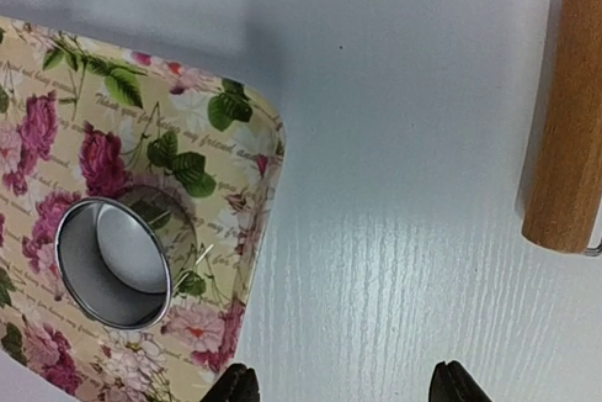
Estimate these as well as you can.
What is the lateral distance, with direction, from the gripper tips to the floral board at (79,117)?
A. 5.3 inches to the right
B. 5.3 inches to the left
B. 5.3 inches to the left

What is the lateral distance, with direction, from the gripper tips to the roller at (593,42)?
A. 3.5 inches to the right
B. 3.5 inches to the left
A. 3.5 inches to the right

Question for the scene: gripper goes 1.4 inches ahead in its facing direction — is the roller at (593,42) still beyond it?
A. No
B. Yes
B. Yes

